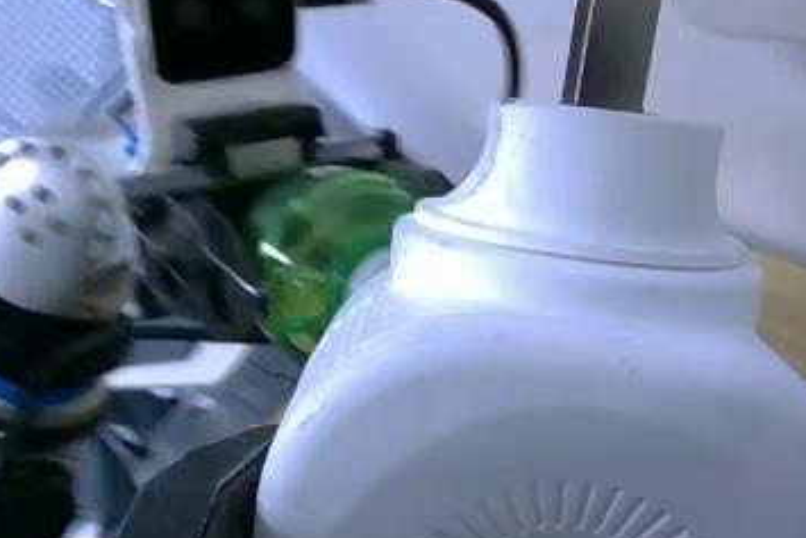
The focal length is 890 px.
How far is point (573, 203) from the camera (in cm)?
7.9
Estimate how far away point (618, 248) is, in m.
0.079
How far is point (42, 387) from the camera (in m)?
0.352
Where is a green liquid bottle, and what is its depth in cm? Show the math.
Location: (321, 225)
Edges: (268, 295), (373, 173)
Apparent span = √((373 - 268)² + (295 - 173)²) = 161 px
True span ≈ 4.0 cm
Distance from the camera = focal length · true span / apparent span = 890 · 4.0 / 161 = 22.1 cm
